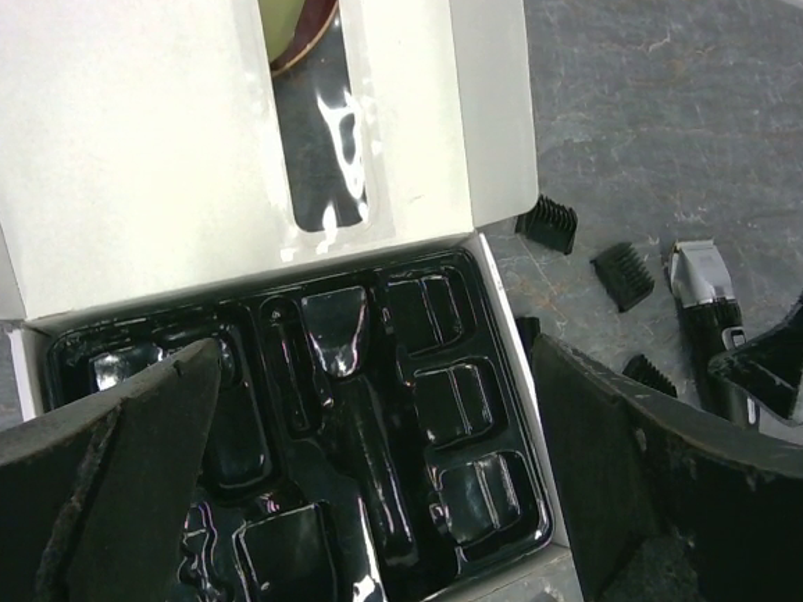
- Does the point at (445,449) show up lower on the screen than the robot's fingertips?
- Yes
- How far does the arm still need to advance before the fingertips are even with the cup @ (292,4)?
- 23.5 centimeters
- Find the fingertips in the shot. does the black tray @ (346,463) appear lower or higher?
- Lower
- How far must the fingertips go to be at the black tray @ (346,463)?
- 18.3 centimeters
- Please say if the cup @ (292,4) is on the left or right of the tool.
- Left
